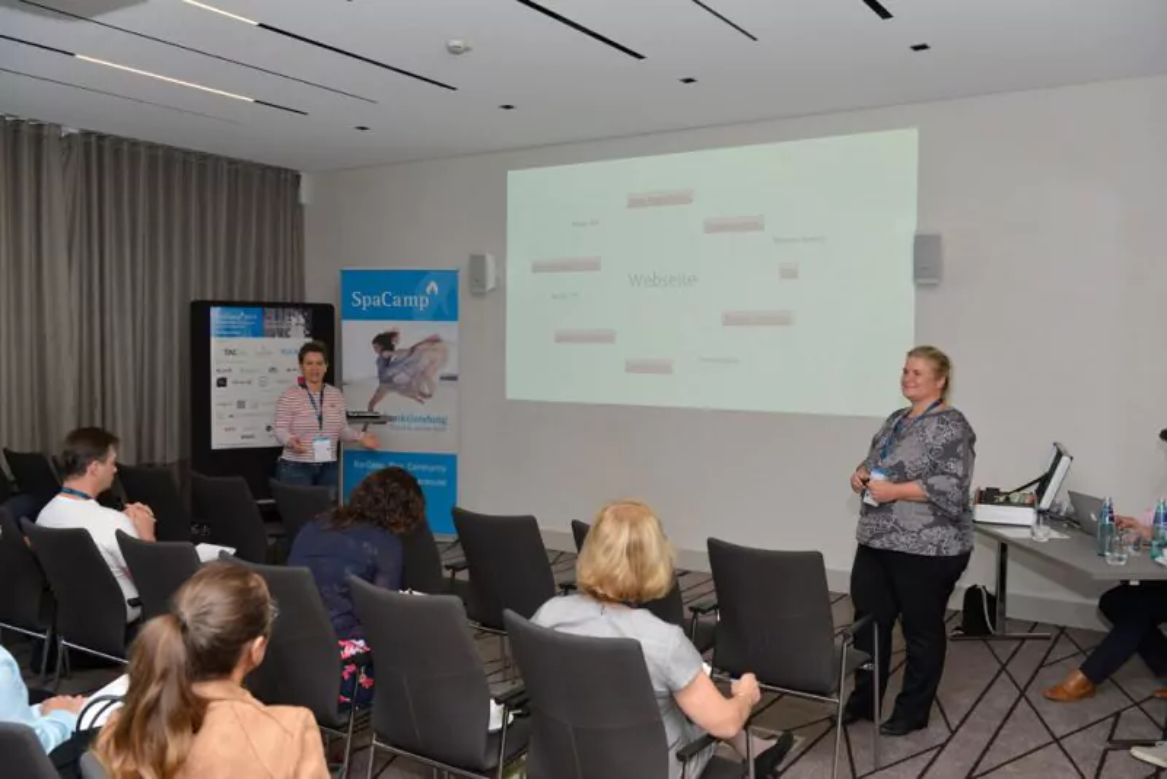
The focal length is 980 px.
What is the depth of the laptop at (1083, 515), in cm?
468.8
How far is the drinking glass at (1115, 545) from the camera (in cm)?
409.8
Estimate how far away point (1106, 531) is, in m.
4.176
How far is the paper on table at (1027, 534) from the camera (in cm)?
465.0
